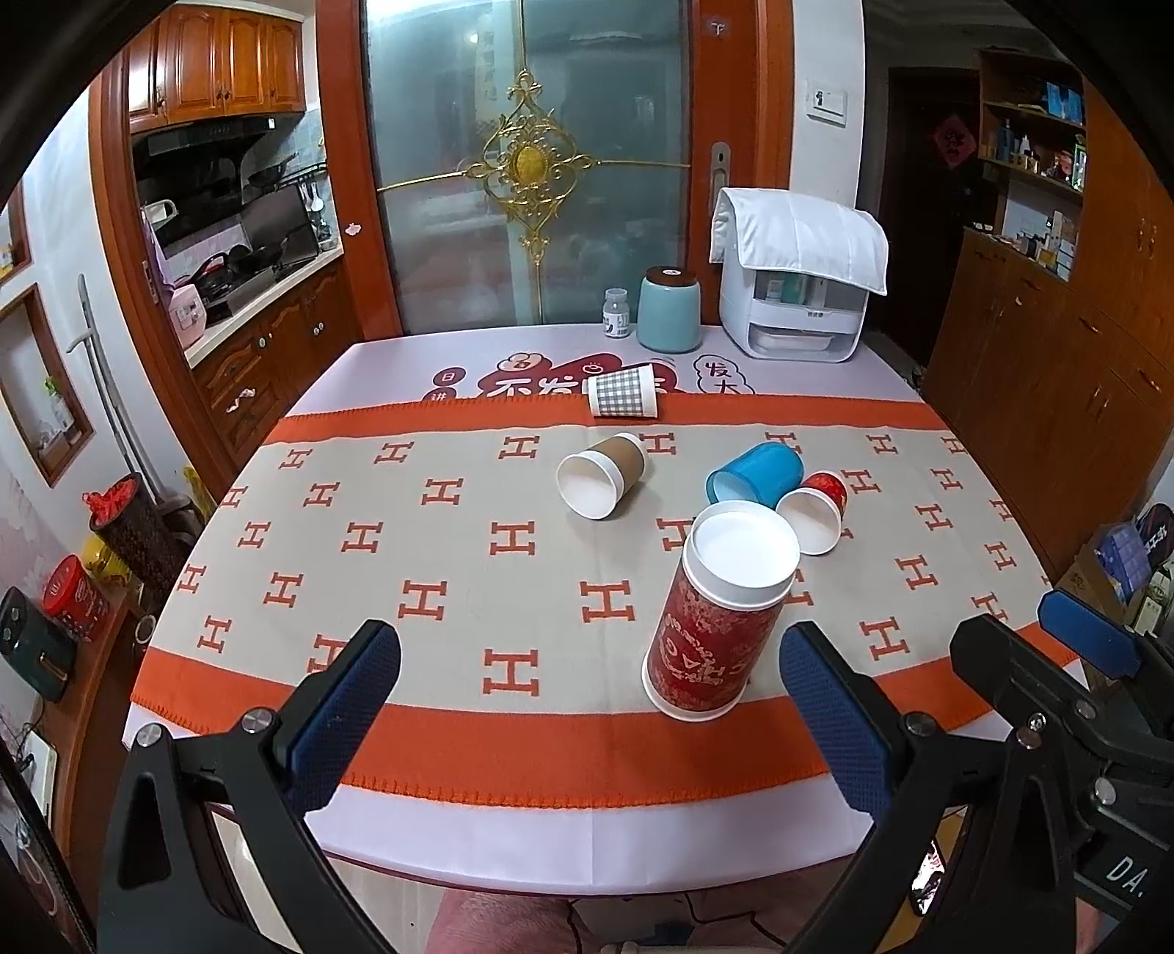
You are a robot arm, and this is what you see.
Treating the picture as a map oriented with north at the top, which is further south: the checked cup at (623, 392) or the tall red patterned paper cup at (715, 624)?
The tall red patterned paper cup

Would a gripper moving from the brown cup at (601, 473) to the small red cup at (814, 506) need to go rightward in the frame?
Yes

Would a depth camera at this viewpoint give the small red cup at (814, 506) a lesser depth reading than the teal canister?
Yes

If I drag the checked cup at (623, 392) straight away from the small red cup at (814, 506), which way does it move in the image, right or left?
Left

